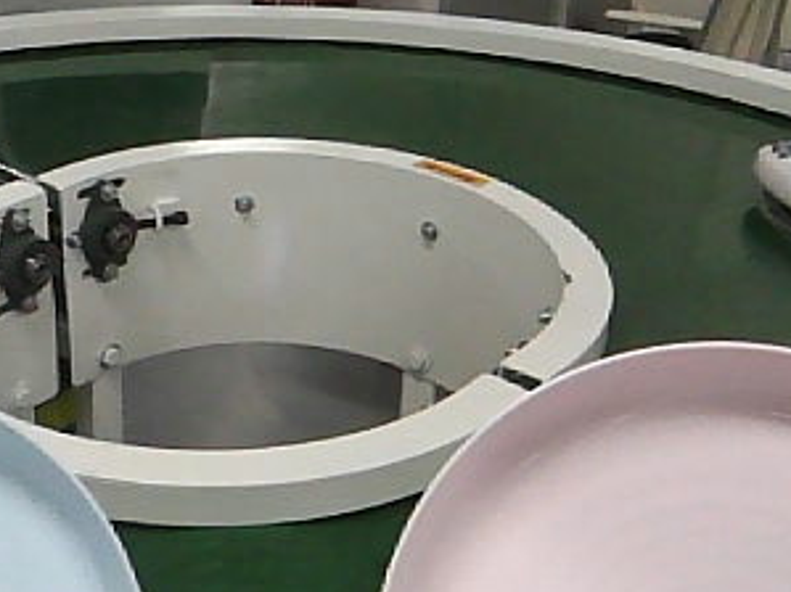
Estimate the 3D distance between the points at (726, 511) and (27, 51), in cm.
152.2
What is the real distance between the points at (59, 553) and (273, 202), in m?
0.99
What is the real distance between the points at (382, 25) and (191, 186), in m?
0.57
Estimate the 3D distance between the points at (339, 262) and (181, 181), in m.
0.19
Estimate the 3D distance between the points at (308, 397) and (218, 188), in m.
1.19
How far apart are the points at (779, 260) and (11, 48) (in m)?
1.01
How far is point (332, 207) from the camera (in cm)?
136.4
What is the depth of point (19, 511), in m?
0.40
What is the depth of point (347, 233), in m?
1.36
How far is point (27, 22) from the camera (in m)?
1.78
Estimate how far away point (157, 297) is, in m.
1.40
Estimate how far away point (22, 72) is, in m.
1.78
